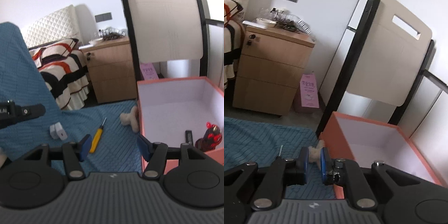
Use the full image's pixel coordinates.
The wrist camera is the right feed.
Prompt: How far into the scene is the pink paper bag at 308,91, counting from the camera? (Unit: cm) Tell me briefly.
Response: Estimated at 141.6 centimeters.

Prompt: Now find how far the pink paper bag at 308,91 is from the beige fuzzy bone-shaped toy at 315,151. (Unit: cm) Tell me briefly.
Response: approx 99.9 centimeters

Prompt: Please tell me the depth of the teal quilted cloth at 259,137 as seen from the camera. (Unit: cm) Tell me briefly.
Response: Roughly 47.3 centimeters from the viewpoint.

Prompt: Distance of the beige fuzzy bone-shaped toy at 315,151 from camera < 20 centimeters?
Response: No

